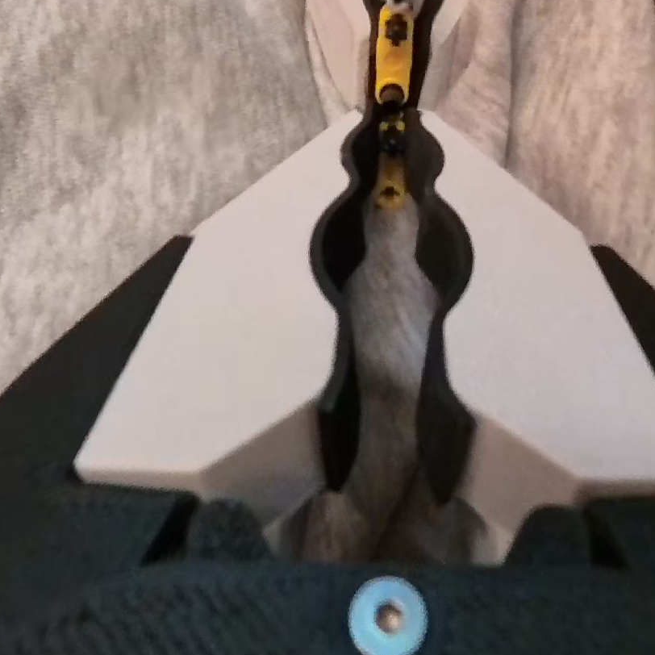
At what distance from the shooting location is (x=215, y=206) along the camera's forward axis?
133 millimetres

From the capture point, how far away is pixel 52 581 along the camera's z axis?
65 mm

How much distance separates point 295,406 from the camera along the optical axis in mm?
75

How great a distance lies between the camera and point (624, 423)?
71 millimetres

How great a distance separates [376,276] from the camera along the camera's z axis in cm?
13.9

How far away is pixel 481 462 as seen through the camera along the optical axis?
7.4 centimetres

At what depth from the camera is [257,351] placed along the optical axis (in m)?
0.081

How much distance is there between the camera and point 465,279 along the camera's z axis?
90 millimetres
